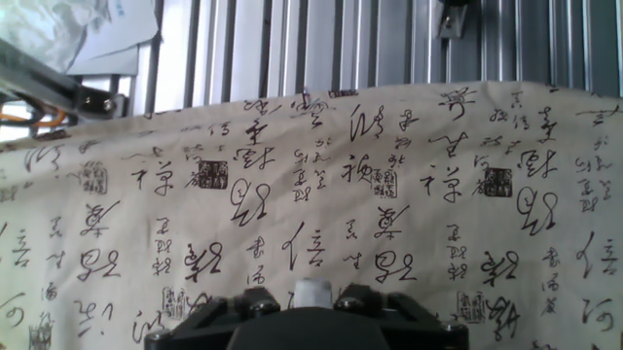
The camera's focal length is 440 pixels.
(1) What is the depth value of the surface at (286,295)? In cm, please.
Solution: 44.8 centimetres or so.
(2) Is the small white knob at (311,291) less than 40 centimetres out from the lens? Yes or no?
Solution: Yes.
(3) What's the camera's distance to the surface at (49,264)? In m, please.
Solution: The depth is 0.439 metres.
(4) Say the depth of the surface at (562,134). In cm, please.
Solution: Somewhere near 46.5 centimetres.
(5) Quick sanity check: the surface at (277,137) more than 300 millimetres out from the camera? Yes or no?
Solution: Yes.
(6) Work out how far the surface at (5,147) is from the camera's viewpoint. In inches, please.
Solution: 17.2 inches or so.
